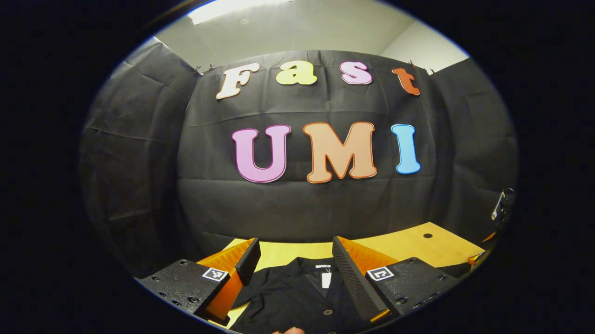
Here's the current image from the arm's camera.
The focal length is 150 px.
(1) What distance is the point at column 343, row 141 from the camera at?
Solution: 23.6 in
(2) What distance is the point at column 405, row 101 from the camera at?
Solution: 21.4 in
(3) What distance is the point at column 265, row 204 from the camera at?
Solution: 25.3 in
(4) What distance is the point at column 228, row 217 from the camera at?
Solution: 25.6 in
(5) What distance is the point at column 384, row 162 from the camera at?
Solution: 22.8 in
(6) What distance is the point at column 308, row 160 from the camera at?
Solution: 24.7 in
